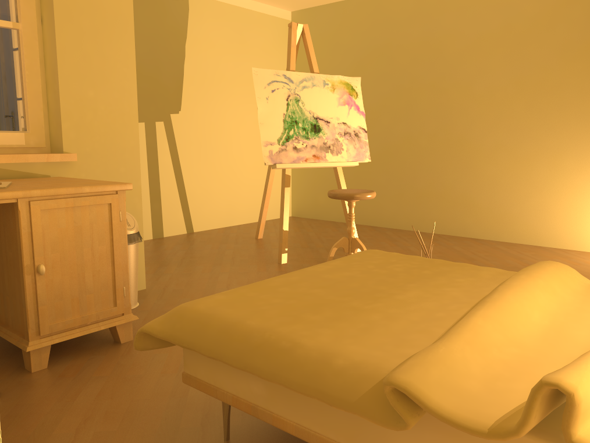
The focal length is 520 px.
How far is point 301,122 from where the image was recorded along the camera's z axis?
3.97 meters

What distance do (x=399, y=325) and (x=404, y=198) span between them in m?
4.10

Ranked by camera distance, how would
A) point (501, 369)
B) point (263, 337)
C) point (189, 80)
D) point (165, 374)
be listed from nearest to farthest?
point (501, 369) → point (263, 337) → point (165, 374) → point (189, 80)

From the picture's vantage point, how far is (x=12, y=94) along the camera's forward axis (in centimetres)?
265

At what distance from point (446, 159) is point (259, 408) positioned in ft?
13.4

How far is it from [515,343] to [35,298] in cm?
173

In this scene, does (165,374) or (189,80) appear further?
(189,80)

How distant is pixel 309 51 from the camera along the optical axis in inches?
162

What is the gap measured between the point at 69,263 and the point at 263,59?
417 cm

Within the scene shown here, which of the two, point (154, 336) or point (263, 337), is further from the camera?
point (154, 336)

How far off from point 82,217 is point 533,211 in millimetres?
3807

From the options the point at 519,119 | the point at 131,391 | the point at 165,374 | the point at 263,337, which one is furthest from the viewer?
the point at 519,119

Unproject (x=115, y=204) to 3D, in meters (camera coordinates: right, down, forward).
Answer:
(-0.77, -0.07, 2.23)

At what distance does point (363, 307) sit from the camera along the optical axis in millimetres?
1492

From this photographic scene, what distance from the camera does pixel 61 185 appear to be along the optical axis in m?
2.11

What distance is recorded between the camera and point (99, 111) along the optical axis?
2.86 meters

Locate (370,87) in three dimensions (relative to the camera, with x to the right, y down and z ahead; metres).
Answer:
(0.79, -1.41, 5.43)

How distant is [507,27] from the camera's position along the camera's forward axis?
4.48 m

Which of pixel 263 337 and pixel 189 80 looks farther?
pixel 189 80

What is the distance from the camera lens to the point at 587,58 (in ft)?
13.5

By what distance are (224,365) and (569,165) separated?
388 cm

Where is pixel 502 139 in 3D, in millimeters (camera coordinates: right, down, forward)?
(1856, -734, 4614)

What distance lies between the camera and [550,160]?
4378mm
